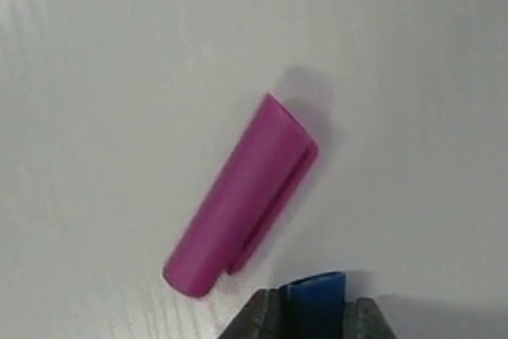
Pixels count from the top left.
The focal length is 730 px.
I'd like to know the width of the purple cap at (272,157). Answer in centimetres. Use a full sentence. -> Side to side, the width of the purple cap at (272,157) is about 1.4 centimetres.
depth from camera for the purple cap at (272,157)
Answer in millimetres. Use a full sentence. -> The camera sees the purple cap at (272,157) at a depth of 138 millimetres.
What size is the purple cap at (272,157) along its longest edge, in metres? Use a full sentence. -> The maximum extent of the purple cap at (272,157) is roughly 0.041 metres.
